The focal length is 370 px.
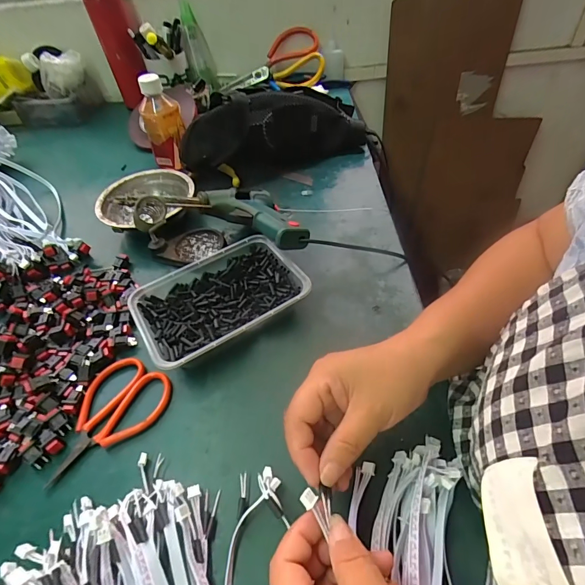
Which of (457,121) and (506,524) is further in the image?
(457,121)

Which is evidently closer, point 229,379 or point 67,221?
point 229,379

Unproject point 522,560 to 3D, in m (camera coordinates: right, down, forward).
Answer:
(0.103, 0.120, 0.167)

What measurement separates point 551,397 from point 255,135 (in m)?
0.543

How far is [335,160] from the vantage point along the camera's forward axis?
22.51 inches

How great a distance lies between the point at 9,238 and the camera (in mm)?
481

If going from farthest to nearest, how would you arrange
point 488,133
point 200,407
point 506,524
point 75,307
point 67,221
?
point 488,133
point 67,221
point 75,307
point 200,407
point 506,524

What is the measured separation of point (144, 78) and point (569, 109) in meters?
0.811

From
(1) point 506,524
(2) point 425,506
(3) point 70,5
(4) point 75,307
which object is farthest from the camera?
(3) point 70,5

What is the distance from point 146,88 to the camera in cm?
52.4

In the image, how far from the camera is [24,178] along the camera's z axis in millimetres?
575

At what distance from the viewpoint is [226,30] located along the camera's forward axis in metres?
0.736

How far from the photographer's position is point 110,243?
0.510 metres

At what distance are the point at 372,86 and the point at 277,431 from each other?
2.211 ft

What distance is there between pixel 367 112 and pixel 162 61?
41.0 cm

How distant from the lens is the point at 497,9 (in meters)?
0.613

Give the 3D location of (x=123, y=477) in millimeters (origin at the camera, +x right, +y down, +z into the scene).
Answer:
(-135, 148, 305)

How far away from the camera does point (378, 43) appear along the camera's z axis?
0.696 metres

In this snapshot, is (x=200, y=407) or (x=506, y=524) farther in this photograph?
(x=200, y=407)

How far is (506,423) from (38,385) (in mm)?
372

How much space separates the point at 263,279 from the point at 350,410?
204mm

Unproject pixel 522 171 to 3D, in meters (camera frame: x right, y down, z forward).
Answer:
(0.546, -0.288, 0.862)

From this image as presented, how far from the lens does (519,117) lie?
0.758 metres
